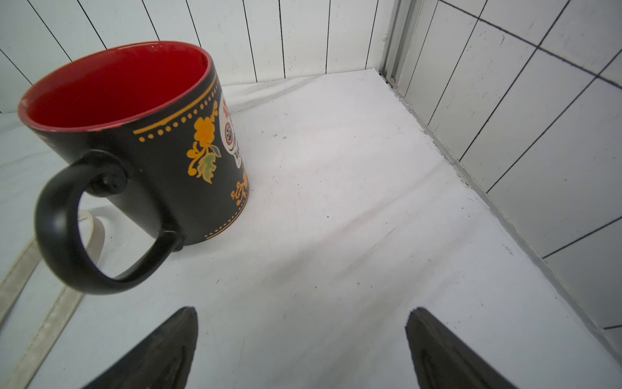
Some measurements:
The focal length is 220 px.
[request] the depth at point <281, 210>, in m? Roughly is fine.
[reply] Somewhere near 0.20 m.
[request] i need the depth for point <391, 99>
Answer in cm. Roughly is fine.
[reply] It's about 33 cm away.
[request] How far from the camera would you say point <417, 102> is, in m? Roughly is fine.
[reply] Looks like 0.39 m.
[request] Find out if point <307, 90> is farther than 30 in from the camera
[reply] No
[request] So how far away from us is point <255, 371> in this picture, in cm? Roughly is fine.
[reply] I'd estimate 14 cm.
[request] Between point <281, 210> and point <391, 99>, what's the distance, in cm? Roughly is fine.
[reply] Roughly 25 cm in a straight line.
